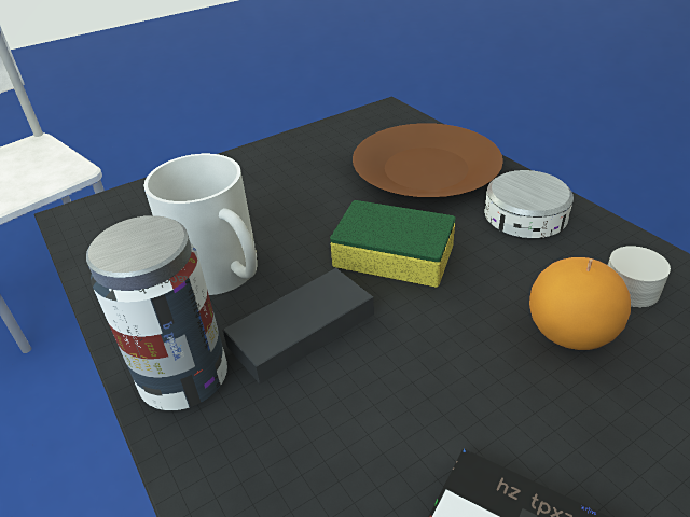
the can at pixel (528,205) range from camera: 57 cm
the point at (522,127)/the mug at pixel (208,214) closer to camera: the mug at pixel (208,214)
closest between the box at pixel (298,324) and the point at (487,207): the box at pixel (298,324)
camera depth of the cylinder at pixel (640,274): 49 cm
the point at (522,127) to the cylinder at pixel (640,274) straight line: 244 cm
